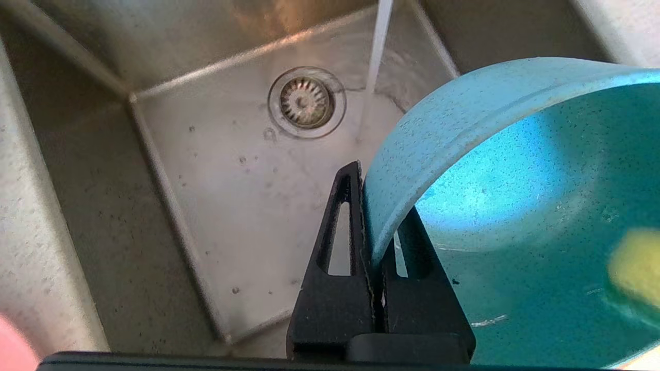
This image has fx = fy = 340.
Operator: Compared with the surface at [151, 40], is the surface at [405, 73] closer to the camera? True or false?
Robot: False.
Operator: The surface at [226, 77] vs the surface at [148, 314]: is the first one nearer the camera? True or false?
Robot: False.
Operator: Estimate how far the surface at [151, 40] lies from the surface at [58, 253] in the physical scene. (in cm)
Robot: ~30.1 cm
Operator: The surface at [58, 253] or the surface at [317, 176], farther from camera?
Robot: The surface at [317, 176] is the more distant one.
